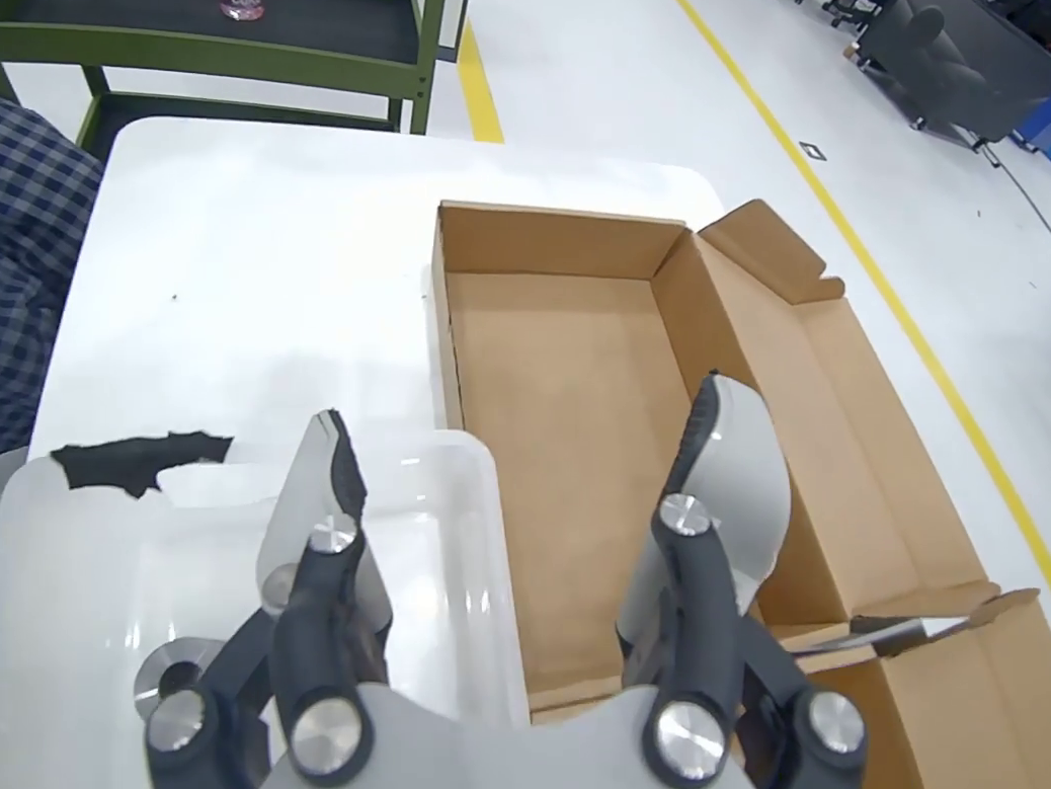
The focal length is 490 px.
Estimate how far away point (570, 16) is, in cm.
204.9
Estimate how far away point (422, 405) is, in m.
0.35
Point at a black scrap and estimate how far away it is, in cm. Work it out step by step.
Location: (144, 463)
Endpoints: (65, 476), (225, 457)
Span in pixels = sqrt((225 - 65)**2 + (476 - 457)**2) = 161 px
Physical span ~ 6.5 cm
Depth = focal length * physical span / span in pixels = 490 * 6.5 / 161 = 19.8 cm
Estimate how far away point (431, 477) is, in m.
0.27
